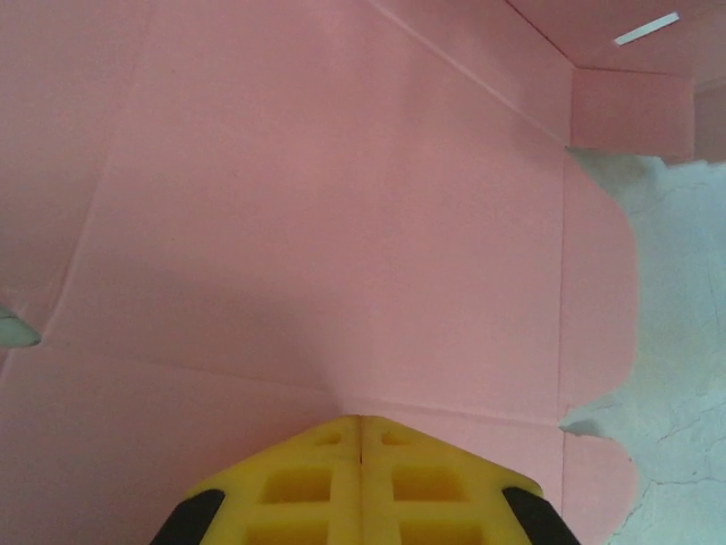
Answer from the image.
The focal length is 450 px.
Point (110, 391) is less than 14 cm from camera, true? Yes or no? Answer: yes
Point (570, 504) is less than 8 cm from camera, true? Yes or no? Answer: no
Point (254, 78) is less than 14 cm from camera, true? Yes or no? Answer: yes
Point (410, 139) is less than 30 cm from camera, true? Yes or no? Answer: yes
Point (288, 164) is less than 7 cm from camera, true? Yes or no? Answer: no
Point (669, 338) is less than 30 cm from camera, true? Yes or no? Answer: yes
